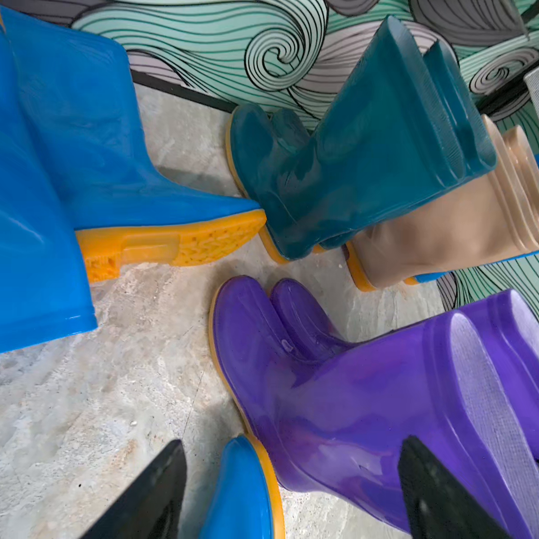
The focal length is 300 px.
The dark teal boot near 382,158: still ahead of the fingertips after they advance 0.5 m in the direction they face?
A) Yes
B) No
B
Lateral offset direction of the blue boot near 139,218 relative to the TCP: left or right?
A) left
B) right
A
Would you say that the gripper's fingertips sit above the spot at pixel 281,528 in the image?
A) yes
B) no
A
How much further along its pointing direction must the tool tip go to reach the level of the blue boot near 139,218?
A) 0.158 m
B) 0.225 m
B
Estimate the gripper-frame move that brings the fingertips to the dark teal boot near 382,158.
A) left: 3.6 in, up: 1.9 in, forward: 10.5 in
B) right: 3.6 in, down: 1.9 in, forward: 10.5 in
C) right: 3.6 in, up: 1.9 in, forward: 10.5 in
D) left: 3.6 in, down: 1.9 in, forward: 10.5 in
C
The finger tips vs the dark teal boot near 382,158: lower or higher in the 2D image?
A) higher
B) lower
B
